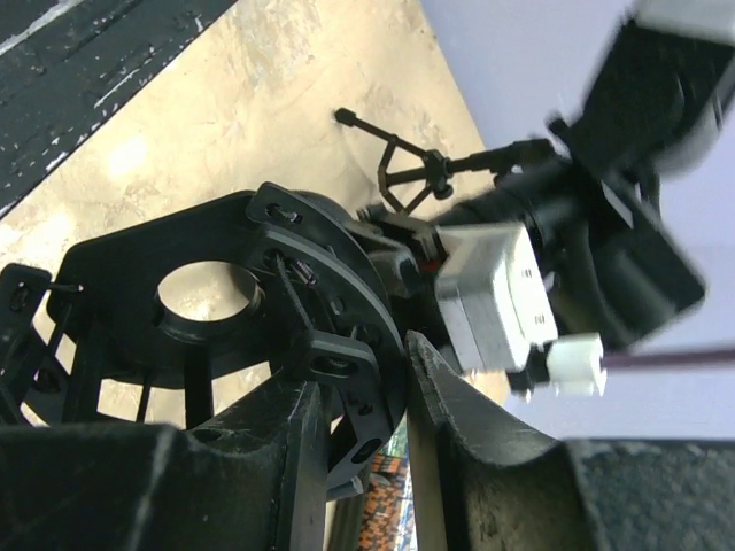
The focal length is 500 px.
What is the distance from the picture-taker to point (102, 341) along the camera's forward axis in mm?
143

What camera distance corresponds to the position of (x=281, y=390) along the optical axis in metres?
0.10

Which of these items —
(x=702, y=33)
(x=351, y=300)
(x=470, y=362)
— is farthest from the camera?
(x=702, y=33)

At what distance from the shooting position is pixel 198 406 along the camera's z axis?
0.505 feet

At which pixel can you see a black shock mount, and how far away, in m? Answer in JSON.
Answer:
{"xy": [211, 299], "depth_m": 0.401}

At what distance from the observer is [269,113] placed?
461 millimetres

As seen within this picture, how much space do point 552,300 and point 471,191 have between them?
1.738 feet

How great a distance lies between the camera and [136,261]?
13.3 cm

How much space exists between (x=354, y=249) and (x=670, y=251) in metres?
0.19

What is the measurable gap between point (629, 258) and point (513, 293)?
0.377 ft

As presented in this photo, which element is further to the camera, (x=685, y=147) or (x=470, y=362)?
(x=685, y=147)

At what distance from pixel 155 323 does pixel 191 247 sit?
0.098 ft

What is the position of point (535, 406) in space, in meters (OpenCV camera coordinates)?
(0.285, 0.222, 0.835)

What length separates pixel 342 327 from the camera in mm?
124

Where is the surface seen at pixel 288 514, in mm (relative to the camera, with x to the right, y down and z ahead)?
(-11, 33, 69)

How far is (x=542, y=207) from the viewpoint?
0.878 ft

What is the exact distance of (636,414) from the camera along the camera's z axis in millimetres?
750

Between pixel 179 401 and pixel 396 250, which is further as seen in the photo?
pixel 179 401
